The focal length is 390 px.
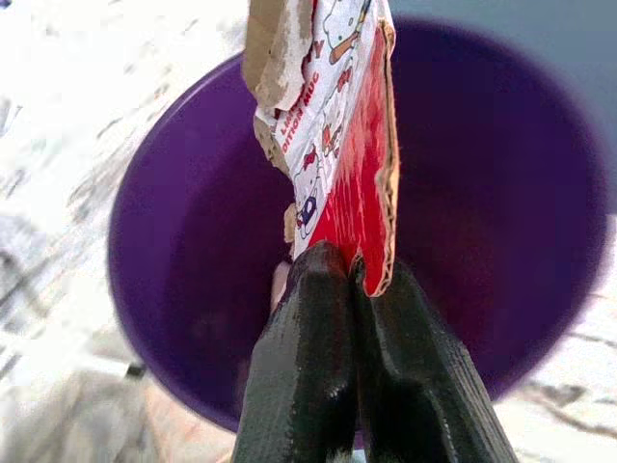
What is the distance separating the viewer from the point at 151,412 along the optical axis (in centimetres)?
78.4

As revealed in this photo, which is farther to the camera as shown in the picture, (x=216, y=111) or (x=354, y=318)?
(x=216, y=111)

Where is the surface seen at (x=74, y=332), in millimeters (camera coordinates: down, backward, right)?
(246, -896, -540)

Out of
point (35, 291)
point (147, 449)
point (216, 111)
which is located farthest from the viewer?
point (35, 291)

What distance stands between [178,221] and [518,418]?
0.609 meters

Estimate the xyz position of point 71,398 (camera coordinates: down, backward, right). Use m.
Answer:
(0.374, -0.838, -0.511)

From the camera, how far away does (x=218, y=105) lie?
0.977 ft

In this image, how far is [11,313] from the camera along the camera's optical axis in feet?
3.186

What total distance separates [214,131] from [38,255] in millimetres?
972

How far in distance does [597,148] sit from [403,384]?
0.190 metres

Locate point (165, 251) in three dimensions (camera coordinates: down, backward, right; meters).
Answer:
(0.019, -0.282, -0.104)

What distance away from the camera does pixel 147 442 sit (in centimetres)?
76.2

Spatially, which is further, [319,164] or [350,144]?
[319,164]

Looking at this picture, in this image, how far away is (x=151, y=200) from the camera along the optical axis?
27.5 cm

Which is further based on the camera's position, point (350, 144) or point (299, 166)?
point (299, 166)

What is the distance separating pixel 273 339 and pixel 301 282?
0.012 meters

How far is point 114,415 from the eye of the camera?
2.633 ft

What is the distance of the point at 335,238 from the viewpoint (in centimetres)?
11.1

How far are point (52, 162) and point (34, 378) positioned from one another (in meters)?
0.639

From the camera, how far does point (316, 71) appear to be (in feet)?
0.505

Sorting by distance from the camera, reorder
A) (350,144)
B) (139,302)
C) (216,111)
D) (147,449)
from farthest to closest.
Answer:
(147,449)
(216,111)
(139,302)
(350,144)

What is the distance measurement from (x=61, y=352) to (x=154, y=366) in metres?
0.867

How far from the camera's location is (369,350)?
0.065m
